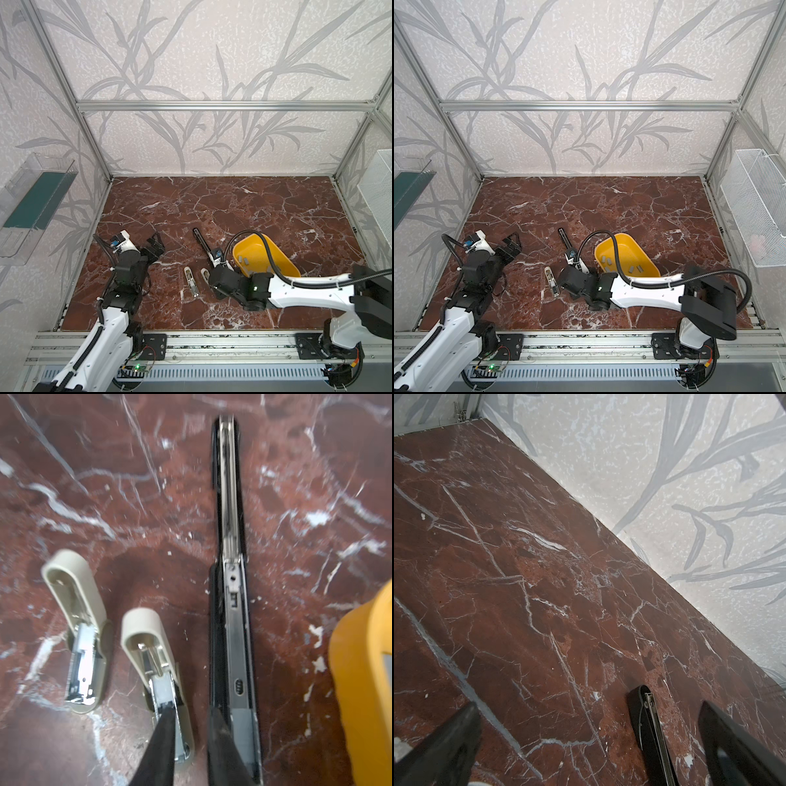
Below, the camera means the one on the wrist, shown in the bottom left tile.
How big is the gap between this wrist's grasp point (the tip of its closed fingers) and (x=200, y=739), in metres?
0.09

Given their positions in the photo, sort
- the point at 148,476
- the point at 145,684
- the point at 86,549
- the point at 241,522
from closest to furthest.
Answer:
the point at 145,684 < the point at 241,522 < the point at 86,549 < the point at 148,476

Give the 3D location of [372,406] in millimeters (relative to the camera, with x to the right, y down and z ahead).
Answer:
(192, -188, 250)

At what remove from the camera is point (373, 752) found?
0.395 feet

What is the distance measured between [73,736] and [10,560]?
161 mm

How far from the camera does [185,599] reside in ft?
0.63

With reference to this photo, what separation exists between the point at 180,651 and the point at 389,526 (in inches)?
8.52

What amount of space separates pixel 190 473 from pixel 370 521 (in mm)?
176

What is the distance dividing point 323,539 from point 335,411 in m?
0.15

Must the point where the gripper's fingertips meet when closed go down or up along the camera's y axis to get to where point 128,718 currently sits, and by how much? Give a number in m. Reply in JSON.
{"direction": "down", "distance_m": 0.040}

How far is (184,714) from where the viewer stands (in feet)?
0.50

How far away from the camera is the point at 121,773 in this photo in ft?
0.51

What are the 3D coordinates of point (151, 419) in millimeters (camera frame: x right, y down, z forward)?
(-51, -183, 253)

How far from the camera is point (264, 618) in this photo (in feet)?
0.61

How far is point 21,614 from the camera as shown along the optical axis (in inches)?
7.48

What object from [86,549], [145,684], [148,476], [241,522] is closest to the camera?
[145,684]

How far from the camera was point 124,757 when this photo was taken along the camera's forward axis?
0.16 m

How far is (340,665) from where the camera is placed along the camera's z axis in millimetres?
151

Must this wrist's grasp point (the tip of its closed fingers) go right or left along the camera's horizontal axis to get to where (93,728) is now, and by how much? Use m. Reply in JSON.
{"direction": "left", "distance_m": 0.074}

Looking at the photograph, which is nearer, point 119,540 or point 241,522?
point 241,522

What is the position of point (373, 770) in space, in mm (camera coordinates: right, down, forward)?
(96, 91, 123)

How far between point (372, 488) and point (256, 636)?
0.18 m

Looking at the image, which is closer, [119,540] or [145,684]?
[145,684]

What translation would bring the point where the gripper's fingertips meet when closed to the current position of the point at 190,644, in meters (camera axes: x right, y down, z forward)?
(-0.001, -0.010, 0.087)

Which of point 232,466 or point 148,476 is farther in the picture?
point 148,476

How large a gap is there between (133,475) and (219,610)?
6.42 inches

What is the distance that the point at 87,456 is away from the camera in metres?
0.24
